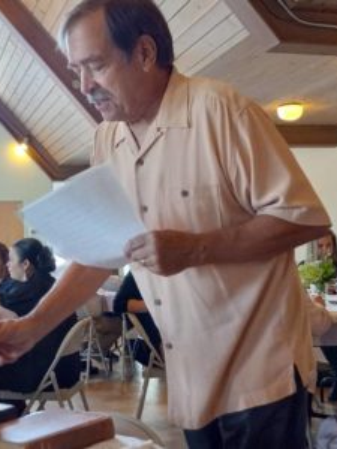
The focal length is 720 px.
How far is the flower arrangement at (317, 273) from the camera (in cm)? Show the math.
Edges: (299, 275), (336, 275)
Real size ≈ 24.8 cm
Size in the image = 336 - 299 = 37 px
Distance from the camera = focal length * real size / size in the image = 720 * 24.8 / 37 = 482.6 cm
